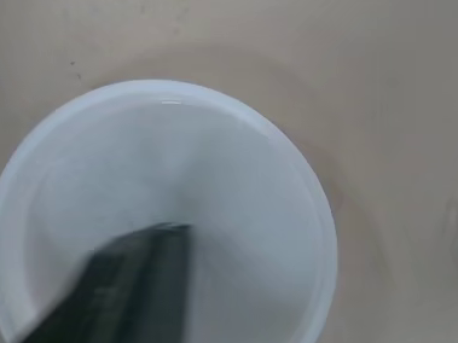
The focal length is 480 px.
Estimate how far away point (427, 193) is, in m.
0.098
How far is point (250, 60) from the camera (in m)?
0.097
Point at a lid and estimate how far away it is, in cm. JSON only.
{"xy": [186, 162], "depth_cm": 9.4}
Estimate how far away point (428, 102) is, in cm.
9.7
